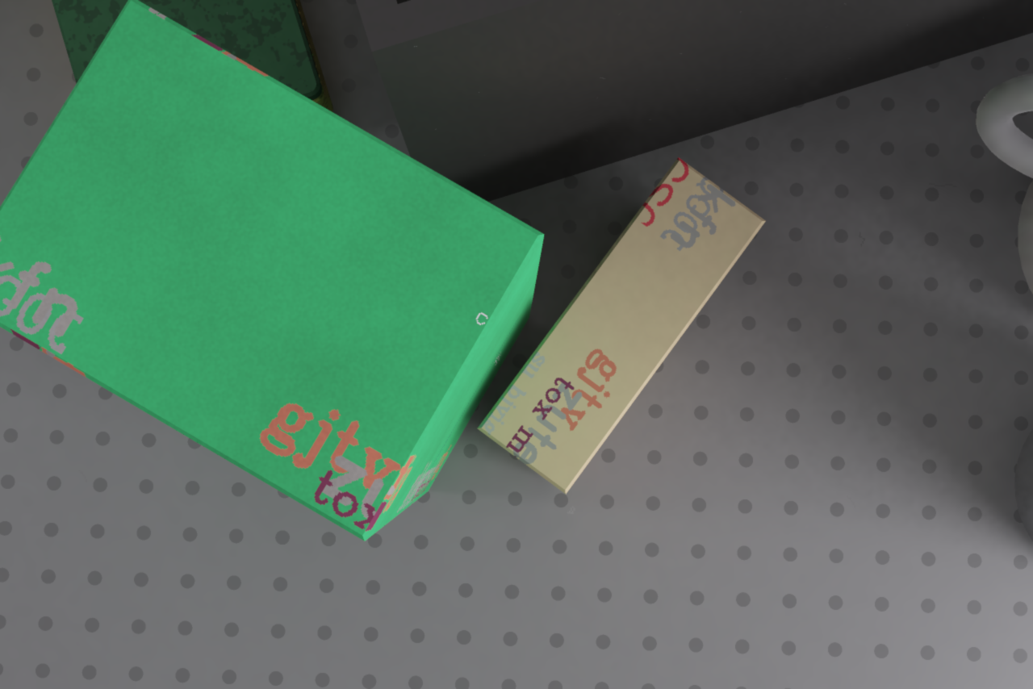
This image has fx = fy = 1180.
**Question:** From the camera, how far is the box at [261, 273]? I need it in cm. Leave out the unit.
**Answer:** 21.3

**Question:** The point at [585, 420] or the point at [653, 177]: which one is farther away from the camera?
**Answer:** point at [653, 177]

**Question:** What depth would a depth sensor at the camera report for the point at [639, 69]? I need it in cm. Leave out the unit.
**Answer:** 28.0

